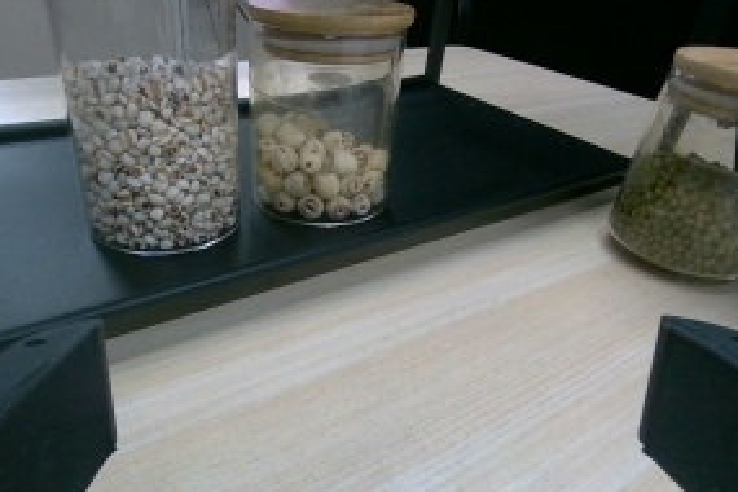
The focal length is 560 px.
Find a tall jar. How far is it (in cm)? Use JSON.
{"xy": [143, 34], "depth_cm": 17.9}
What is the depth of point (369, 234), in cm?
24.0
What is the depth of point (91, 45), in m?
0.180
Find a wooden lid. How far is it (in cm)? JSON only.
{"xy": [322, 16], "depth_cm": 20.9}
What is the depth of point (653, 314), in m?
0.234
